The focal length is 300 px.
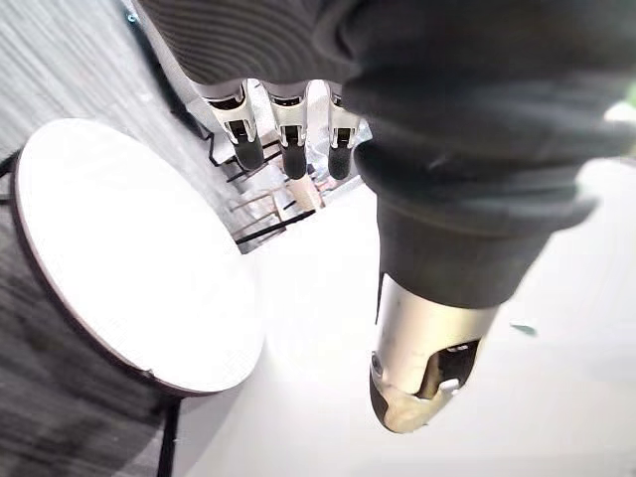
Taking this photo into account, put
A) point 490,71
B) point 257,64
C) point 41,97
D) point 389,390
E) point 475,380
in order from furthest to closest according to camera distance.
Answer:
point 41,97 → point 475,380 → point 389,390 → point 257,64 → point 490,71

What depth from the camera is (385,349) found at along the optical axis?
0.099m

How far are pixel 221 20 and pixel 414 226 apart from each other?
6.4 centimetres

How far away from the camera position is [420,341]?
8.6cm

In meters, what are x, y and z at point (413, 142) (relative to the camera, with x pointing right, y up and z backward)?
(0.018, 0.021, -0.060)

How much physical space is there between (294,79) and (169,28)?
0.105ft

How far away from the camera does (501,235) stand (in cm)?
6.3

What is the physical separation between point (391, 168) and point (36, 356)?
0.905 metres

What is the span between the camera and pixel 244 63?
0.266 ft

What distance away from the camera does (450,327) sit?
0.080 m

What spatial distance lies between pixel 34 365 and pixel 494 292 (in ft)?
2.973

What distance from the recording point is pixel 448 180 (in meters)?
0.062

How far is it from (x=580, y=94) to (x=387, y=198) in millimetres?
37

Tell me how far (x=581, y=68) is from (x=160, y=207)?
686 mm

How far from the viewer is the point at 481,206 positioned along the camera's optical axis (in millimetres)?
59

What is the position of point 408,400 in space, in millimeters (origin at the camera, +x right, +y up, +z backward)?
(29, -53, -104)

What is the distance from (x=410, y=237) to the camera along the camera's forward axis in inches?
2.84

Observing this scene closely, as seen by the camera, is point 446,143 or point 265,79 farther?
point 265,79

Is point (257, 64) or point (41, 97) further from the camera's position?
point (41, 97)

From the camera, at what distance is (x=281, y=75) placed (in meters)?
0.083

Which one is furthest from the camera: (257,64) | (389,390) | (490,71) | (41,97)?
(41,97)

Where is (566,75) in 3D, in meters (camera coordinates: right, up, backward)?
(0.038, 0.027, -0.047)

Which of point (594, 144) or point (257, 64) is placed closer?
point (594, 144)
